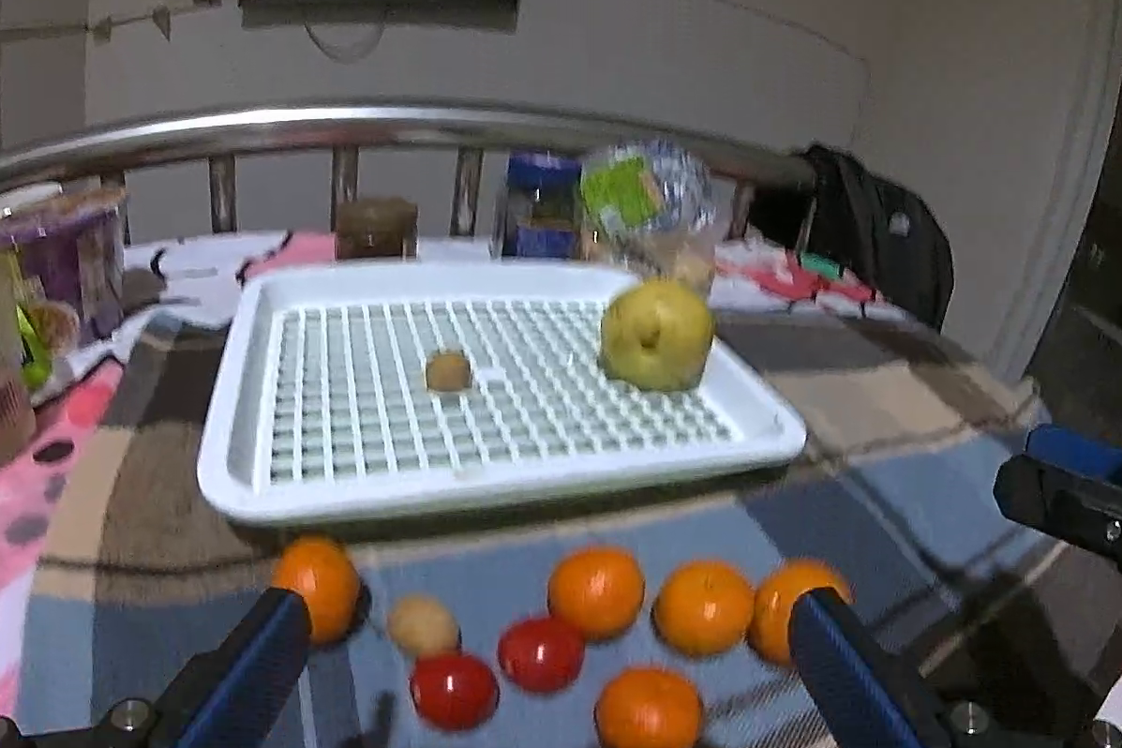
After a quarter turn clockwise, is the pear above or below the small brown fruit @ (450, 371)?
below
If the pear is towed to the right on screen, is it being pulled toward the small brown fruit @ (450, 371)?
no
